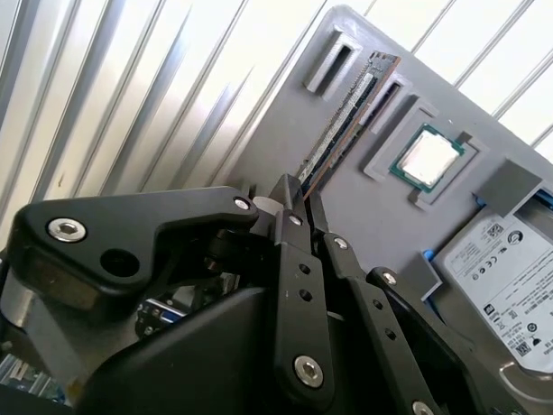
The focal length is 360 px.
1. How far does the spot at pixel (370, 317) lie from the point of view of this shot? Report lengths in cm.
That's 8.4 centimetres.
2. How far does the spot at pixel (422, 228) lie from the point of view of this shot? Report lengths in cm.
That's 27.3 centimetres.
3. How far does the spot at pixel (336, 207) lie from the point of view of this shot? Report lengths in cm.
That's 26.3 centimetres.
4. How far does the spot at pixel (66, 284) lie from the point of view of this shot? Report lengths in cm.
That's 6.1 centimetres.
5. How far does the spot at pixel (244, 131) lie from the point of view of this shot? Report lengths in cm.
That's 24.1 centimetres.
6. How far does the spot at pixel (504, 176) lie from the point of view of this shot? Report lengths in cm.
That's 24.3 centimetres.
